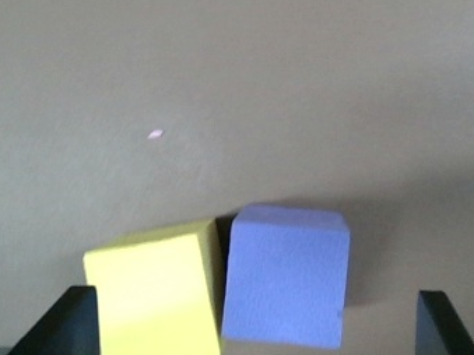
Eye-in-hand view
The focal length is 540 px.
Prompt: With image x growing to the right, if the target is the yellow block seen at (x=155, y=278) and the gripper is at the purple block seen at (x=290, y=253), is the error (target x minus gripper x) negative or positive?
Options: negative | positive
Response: negative

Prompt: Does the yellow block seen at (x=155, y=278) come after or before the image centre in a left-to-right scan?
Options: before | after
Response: before

